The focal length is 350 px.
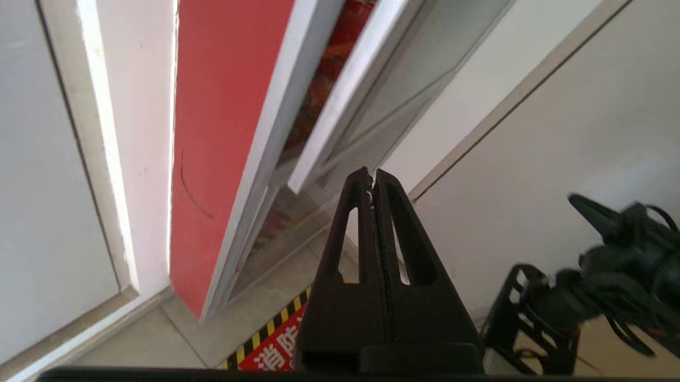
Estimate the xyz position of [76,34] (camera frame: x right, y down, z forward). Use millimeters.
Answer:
(-304, -181, 396)

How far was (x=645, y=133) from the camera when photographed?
2.531ft

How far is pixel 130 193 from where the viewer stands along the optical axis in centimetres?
63.3

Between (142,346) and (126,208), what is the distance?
0.701 metres

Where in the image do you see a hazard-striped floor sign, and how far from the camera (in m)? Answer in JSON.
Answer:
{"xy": [271, 349], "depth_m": 1.367}

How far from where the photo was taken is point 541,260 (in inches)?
43.10

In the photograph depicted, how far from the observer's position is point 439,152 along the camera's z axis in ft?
3.497

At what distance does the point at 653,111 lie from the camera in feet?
2.439

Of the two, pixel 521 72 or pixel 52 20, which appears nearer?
pixel 52 20

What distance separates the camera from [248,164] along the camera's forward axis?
18.88 inches

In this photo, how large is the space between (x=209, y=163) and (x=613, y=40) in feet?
2.732

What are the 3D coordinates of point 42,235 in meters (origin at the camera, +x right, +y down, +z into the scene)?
(-0.516, 0.074, 0.592)

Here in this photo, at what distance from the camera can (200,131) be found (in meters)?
0.522

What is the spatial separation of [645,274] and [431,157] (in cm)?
67.5

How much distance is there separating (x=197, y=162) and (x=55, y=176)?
0.206 metres

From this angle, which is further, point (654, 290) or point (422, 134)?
point (422, 134)

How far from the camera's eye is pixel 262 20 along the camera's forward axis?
347 mm

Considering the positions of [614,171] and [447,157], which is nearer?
[614,171]
